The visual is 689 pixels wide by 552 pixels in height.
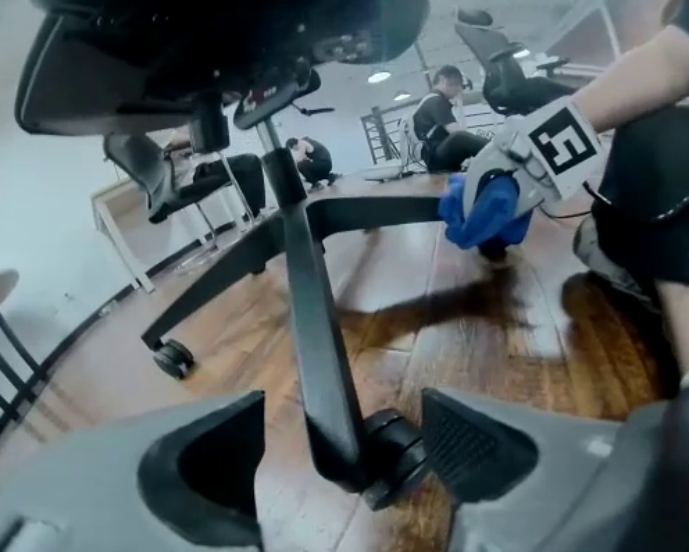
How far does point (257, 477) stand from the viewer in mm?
136

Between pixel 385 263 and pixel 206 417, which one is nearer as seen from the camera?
pixel 206 417

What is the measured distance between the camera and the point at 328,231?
326mm

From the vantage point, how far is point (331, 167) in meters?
3.41

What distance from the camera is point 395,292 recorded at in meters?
0.33

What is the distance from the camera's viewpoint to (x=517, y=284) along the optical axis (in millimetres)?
248

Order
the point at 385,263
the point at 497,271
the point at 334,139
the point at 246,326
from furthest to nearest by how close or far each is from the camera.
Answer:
the point at 334,139 → the point at 385,263 → the point at 246,326 → the point at 497,271

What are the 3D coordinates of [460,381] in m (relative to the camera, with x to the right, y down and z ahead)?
(0.111, 0.100, 0.169)

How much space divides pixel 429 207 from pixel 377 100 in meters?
4.05

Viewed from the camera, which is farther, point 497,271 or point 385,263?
point 385,263

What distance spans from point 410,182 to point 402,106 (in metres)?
2.65

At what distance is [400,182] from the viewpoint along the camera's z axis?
4.401ft

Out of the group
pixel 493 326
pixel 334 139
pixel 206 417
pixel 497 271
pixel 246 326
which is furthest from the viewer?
pixel 334 139

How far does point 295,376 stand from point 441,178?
1.24 metres

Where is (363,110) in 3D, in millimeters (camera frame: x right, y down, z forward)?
(314, -2903, 3169)

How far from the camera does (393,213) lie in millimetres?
311

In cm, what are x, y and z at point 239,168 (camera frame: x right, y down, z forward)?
(-67.3, -69.9, 120.7)

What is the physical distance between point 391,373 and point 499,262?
26.8cm

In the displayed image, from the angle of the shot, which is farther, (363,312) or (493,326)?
(363,312)

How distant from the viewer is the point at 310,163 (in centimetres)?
322.2

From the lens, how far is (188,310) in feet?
0.95

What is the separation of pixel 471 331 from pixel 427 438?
18.2 centimetres

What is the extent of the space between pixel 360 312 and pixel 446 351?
0.14m
